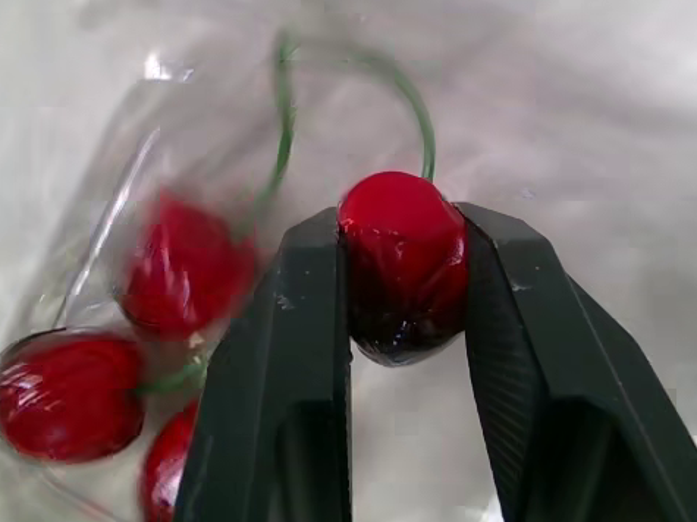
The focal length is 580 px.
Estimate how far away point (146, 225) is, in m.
0.14
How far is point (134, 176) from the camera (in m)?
0.14
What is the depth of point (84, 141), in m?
0.14
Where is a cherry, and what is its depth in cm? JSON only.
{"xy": [401, 273], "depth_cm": 8.2}
